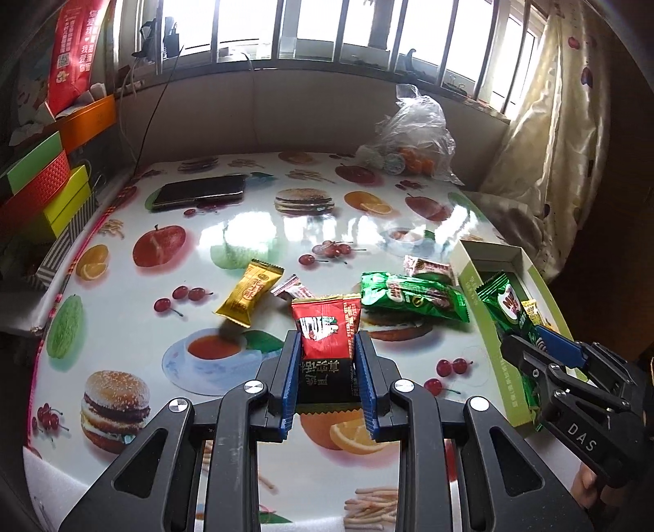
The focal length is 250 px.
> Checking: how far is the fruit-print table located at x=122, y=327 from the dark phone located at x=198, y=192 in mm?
250 mm.
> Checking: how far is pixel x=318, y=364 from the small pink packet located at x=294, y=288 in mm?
138 mm.
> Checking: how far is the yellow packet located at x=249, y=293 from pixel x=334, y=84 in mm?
507 mm.
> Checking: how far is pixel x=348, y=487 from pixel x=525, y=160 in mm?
898 mm.
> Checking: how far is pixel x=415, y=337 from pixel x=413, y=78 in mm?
607 mm.
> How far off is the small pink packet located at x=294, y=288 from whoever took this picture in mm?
242 mm.
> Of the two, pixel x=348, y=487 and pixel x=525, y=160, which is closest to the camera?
Pixel x=348, y=487.
